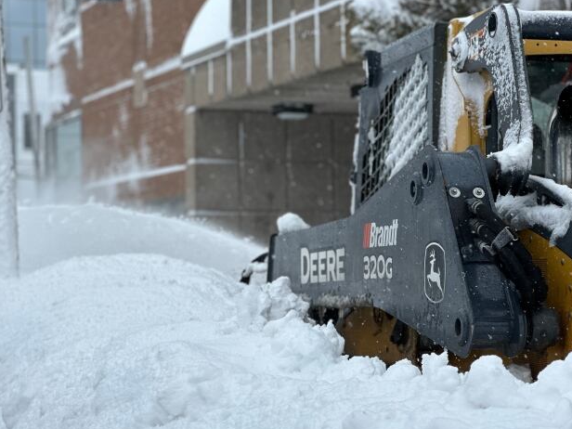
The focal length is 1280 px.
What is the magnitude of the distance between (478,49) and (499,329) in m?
1.65

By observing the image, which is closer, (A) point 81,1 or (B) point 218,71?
(B) point 218,71

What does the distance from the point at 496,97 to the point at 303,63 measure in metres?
16.5

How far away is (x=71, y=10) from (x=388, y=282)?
1342 inches

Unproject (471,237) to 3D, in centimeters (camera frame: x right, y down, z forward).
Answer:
(77, 9, 530)

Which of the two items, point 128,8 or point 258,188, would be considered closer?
point 258,188

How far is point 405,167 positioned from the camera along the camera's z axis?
5.97 meters

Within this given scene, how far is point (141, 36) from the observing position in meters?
32.5

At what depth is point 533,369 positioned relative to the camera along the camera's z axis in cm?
538

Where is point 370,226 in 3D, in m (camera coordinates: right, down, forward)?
(0.44, 0.06, 6.63)

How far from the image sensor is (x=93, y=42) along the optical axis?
119ft

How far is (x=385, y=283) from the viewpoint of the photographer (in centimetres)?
633

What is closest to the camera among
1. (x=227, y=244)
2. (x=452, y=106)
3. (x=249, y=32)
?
(x=452, y=106)

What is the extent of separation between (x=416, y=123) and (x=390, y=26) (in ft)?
28.6

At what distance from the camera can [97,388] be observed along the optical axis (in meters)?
6.66

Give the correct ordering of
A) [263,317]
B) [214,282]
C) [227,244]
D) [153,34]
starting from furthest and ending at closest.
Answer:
[153,34]
[227,244]
[214,282]
[263,317]

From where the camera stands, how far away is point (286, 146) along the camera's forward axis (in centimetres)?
2760

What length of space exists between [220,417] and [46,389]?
1.68 metres

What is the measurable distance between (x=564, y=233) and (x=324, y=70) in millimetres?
16489

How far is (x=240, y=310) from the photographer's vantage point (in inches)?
319

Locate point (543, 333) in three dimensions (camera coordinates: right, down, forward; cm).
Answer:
(102, 47, 508)

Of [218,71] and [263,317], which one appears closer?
[263,317]

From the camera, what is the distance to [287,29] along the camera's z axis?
75.8 feet
